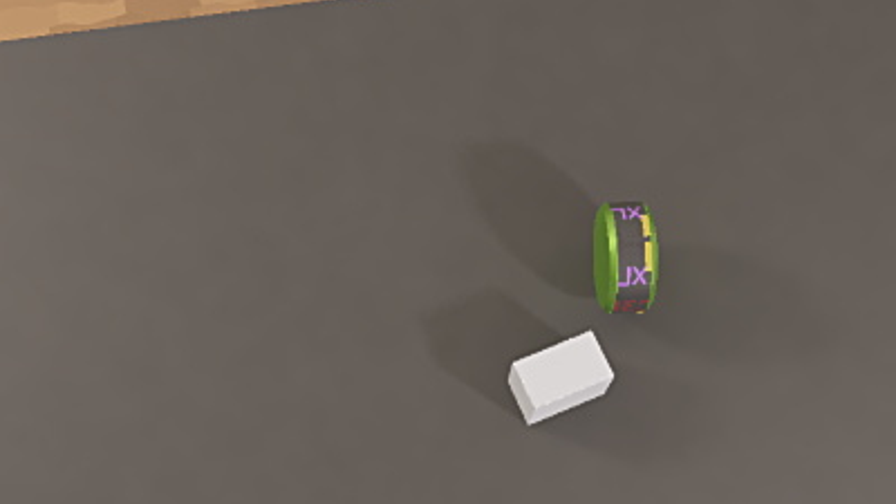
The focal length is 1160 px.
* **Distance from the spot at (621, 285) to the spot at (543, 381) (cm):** 9.2
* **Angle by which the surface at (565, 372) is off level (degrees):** 0
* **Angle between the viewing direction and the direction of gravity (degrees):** 21
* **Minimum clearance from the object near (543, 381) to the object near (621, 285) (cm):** 2.5
